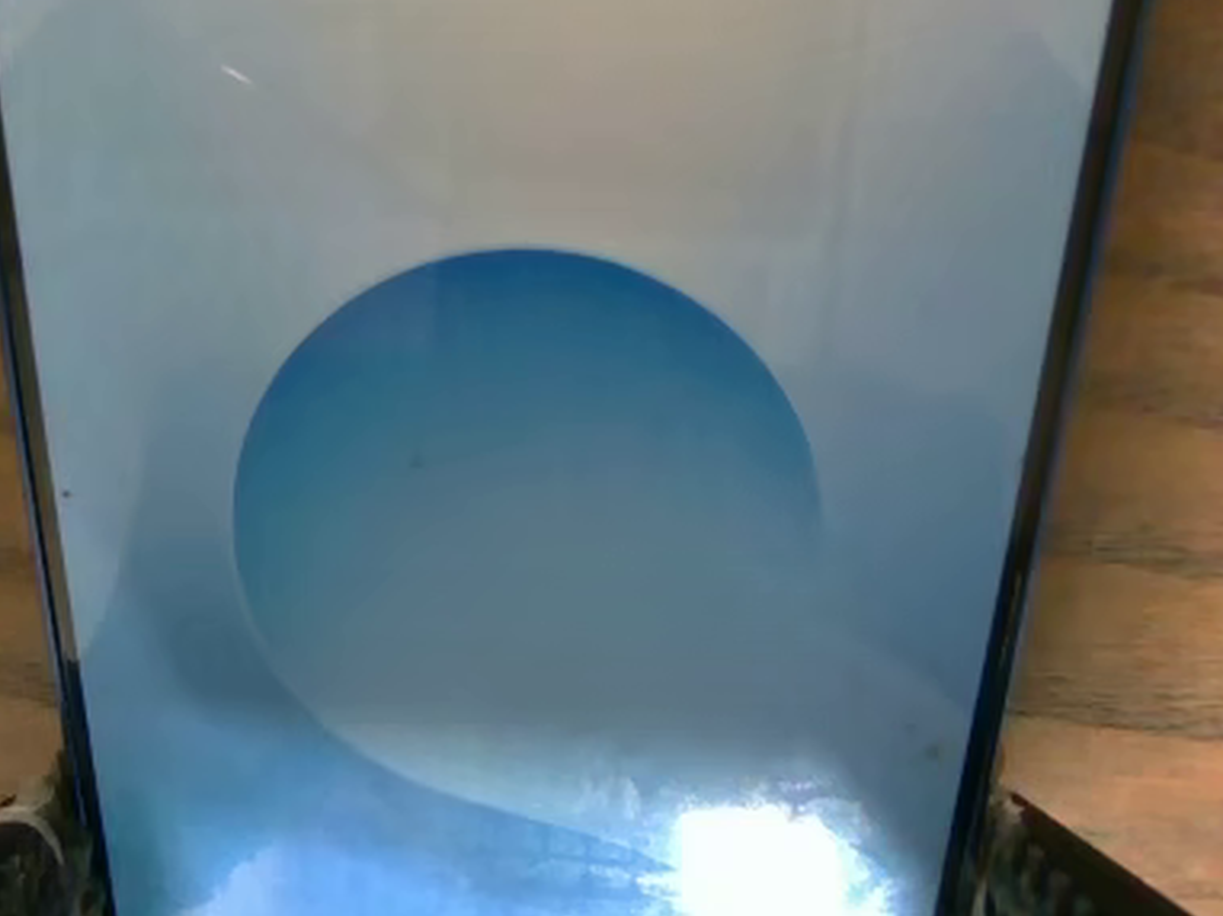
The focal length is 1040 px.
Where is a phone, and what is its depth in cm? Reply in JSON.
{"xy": [545, 219], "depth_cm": 7.3}
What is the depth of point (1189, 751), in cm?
9.3
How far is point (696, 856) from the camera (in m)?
0.091
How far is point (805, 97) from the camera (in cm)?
7.0
